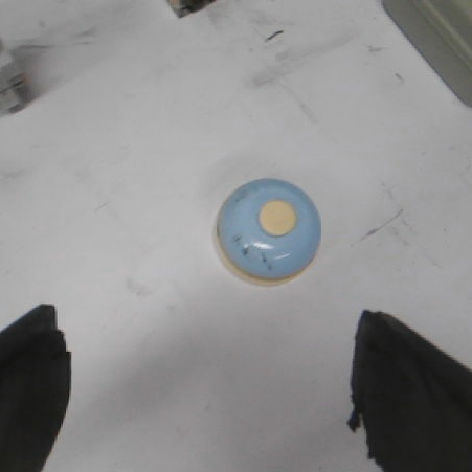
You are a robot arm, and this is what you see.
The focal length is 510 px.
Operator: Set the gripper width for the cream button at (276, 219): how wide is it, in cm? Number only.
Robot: 2.0
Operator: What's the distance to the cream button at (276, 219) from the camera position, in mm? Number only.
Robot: 268
